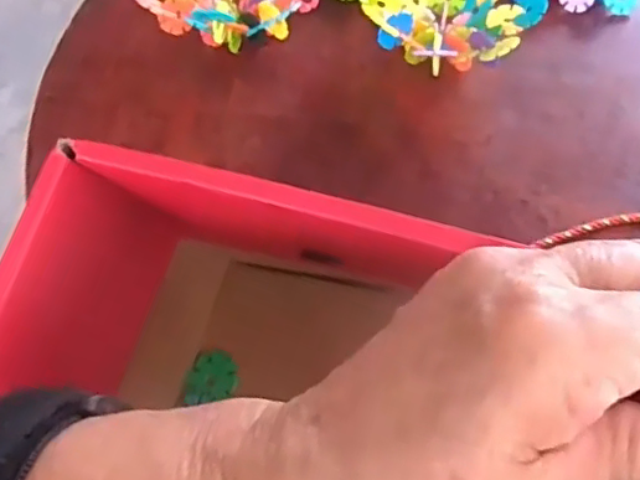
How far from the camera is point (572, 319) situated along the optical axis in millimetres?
140

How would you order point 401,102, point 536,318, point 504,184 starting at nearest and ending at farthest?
point 536,318
point 504,184
point 401,102

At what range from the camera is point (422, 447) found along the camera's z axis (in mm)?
141

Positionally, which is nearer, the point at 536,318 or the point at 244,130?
the point at 536,318

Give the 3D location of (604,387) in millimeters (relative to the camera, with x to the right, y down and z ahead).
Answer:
(57, 29, 140)

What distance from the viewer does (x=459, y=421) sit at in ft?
0.455

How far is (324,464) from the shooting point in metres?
0.149

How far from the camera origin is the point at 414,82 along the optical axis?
0.551m

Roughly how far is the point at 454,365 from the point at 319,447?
0.110 feet

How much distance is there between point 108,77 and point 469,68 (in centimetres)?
28.5

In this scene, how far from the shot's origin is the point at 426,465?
140 millimetres

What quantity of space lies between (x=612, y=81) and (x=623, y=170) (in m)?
0.094

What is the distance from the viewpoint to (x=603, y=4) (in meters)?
0.591

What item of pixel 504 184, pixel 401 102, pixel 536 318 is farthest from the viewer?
pixel 401 102

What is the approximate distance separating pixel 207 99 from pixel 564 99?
0.920 ft

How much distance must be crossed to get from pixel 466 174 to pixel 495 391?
0.381 m

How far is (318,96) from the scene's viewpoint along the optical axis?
55.3 cm

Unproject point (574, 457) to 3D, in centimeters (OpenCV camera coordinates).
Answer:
(5.4, 4.5, 14.9)

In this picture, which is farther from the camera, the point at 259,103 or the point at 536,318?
the point at 259,103

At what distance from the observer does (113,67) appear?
1.870 ft

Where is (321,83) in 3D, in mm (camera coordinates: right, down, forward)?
(3, -124, 558)

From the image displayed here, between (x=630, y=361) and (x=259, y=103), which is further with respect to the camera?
(x=259, y=103)

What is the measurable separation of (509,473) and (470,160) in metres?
0.392
